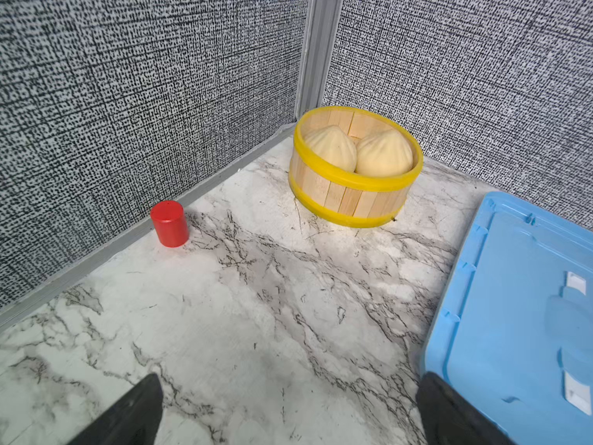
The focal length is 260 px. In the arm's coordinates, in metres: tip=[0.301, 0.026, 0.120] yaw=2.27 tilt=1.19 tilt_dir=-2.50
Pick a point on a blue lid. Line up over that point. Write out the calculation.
Blue lid: pixel (538, 344)
Spot straight below the gripper: (263, 436)
Error right in the image: about 0.255 m
Error up in the image: about 0.066 m
Image right, in the arm's axes = (cos(yaw), sin(yaw)) = (cos(2.27), sin(2.27)) = (-0.644, 0.765)
Image up, in the arm's axes = (-sin(yaw), cos(yaw)) = (-0.765, -0.644)
Move = error right * image right + error up * image up = 0.255 * (-0.644, 0.765) + 0.066 * (-0.765, -0.644) = (-0.215, 0.153) m
Goal = tip + move = (0.301, 0.026) + (-0.215, 0.153) = (0.086, 0.179) m
Length of the move = sqrt((-0.215)^2 + 0.153^2) = 0.264 m
Lined up before moving (within 0.02 m)? 0.264 >= 0.02, so no
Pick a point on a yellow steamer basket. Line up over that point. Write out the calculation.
Yellow steamer basket: pixel (354, 200)
Spot straight below the gripper: (263, 436)
Error right in the image: about 0.088 m
Error up in the image: about 0.200 m
Image right, in the arm's axes = (cos(yaw), sin(yaw)) = (cos(2.27), sin(2.27)) = (-0.644, 0.765)
Image up, in the arm's axes = (-sin(yaw), cos(yaw)) = (-0.765, -0.644)
Move = error right * image right + error up * image up = 0.088 * (-0.644, 0.765) + 0.200 * (-0.765, -0.644) = (-0.210, -0.061) m
Goal = tip + move = (0.301, 0.026) + (-0.210, -0.061) = (0.091, -0.035) m
Length of the move = sqrt((-0.210)^2 + (-0.061)^2) = 0.219 m
Lined up before moving (within 0.02 m)? 0.219 >= 0.02, so no
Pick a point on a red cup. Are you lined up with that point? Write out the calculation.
Red cup: pixel (167, 212)
Spot straight below the gripper: (263, 436)
Error right in the image: about -0.103 m
Error up in the image: about 0.159 m
Image right, in the arm's axes = (cos(yaw), sin(yaw)) = (cos(2.27), sin(2.27)) = (-0.644, 0.765)
Image up, in the arm's axes = (-sin(yaw), cos(yaw)) = (-0.765, -0.644)
Move = error right * image right + error up * image up = -0.103 * (-0.644, 0.765) + 0.159 * (-0.765, -0.644) = (-0.055, -0.181) m
Goal = tip + move = (0.301, 0.026) + (-0.055, -0.181) = (0.246, -0.155) m
Length of the move = sqrt((-0.055)^2 + (-0.181)^2) = 0.189 m
Lined up (within 0.02 m)? 0.189 >= 0.02, so no
